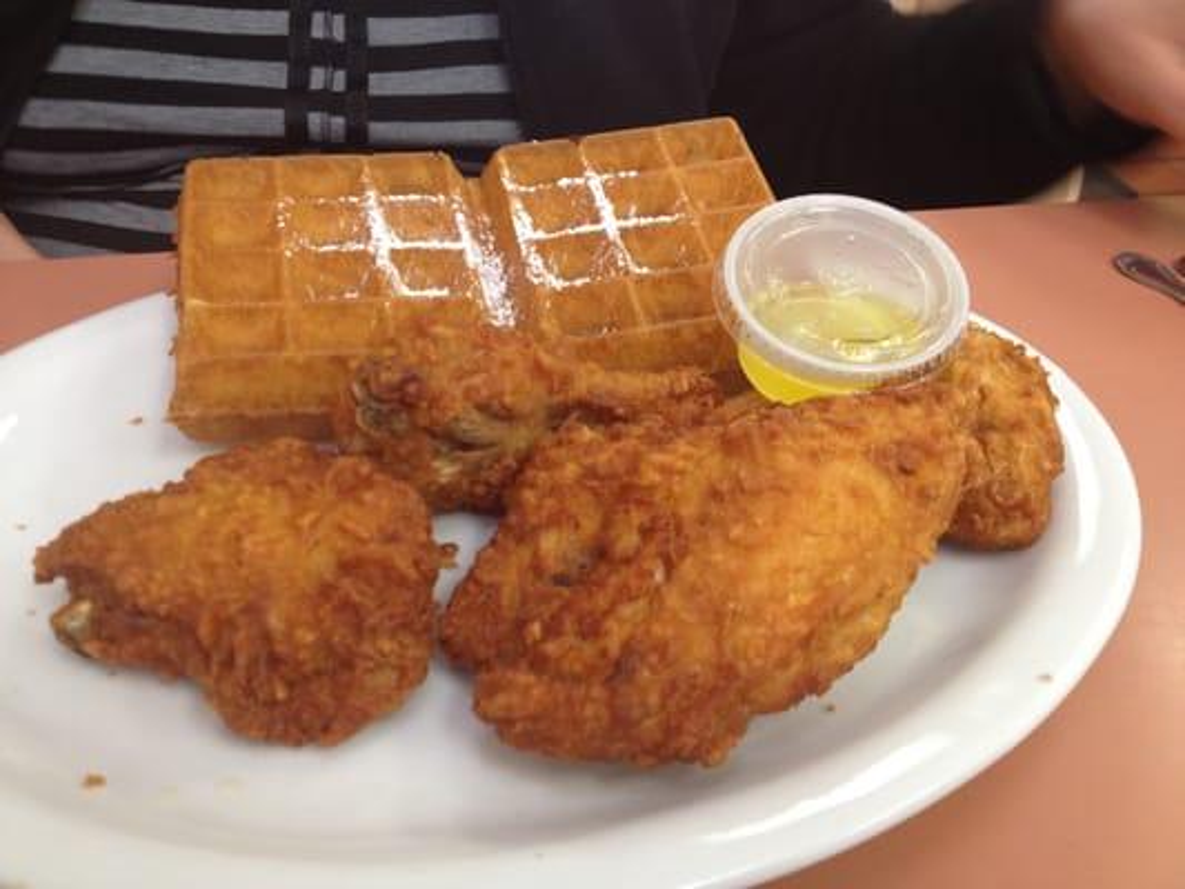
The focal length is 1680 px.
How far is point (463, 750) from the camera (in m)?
0.385
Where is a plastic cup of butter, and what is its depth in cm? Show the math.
Pixel: (839, 296)
Endpoints: (717, 294), (968, 301)
Size in the image = sqrt((968 - 717)**2 + (301 - 294)**2) = 251 px
Physical size ~ 6.7 cm
Depth = focal length * physical size / size in the image = 1680 * 6.7 / 251 = 44.8 cm
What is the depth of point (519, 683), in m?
0.364
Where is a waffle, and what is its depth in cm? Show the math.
Pixel: (441, 258)
Endpoints: (178, 307), (770, 196)
Size in the image = sqrt((770 - 178)**2 + (307 - 196)**2) = 602 px
Physical size ~ 16.7 cm
Depth = focal length * physical size / size in the image = 1680 * 16.7 / 602 = 46.6 cm
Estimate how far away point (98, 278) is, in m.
0.506
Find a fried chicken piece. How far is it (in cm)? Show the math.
Pixel: (701, 570)
Endpoints: (474, 685), (963, 450)
Size in the image = sqrt((963 - 474)**2 + (685 - 450)**2) = 543 px
Physical size ~ 12.0 cm
Depth = focal length * physical size / size in the image = 1680 * 12.0 / 543 = 37.1 cm
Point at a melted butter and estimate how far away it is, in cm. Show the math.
Pixel: (839, 321)
Endpoints: (750, 303), (923, 336)
Size in the image = sqrt((923 - 750)**2 + (336 - 303)**2) = 176 px
Physical size ~ 4.7 cm
Depth = focal length * physical size / size in the image = 1680 * 4.7 / 176 = 44.9 cm
